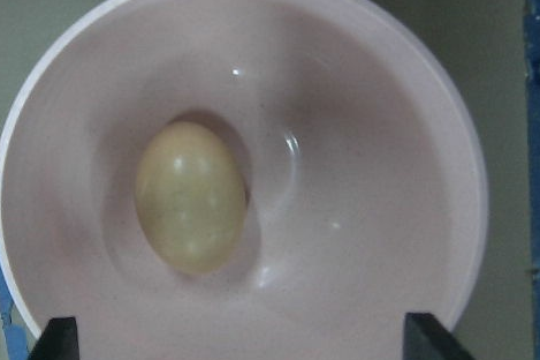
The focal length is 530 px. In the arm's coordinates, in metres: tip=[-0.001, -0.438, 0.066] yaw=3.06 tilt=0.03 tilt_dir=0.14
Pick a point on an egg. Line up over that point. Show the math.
Egg: pixel (190, 190)
Going straight down, the gripper lands at: (230, 256)
Offset right in the picture ≈ -0.015 m
Offset up in the picture ≈ 0.034 m
Picture right, in the arm's axes = (cos(yaw), sin(yaw)) = (cos(3.06), sin(3.06)) = (-0.997, 0.082)
Picture up, in the arm's axes = (-sin(yaw), cos(yaw)) = (-0.082, -0.997)
Move = offset right × picture right + offset up × picture up = -0.015 × (-0.997, 0.082) + 0.034 × (-0.082, -0.997) = (0.012, -0.035) m
New position = tip + move = (-0.001, -0.438) + (0.012, -0.035) = (0.011, -0.473) m
Distance to move = √(0.012² + (-0.035)²) = 0.037 m
Lined up already (within 0.02 m)? 0.037 ≥ 0.02, so no
